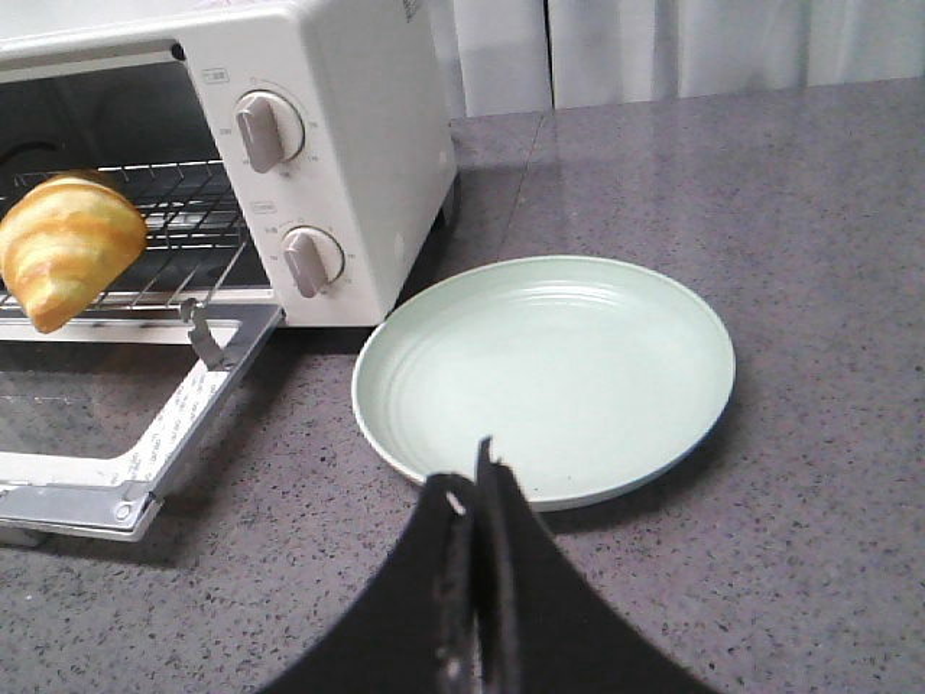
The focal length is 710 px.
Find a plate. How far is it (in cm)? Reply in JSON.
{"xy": [593, 367], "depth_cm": 39.2}
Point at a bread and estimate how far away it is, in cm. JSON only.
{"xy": [72, 234], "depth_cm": 38.5}
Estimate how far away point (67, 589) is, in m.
0.334
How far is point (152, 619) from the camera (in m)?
0.313
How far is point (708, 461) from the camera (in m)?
0.332
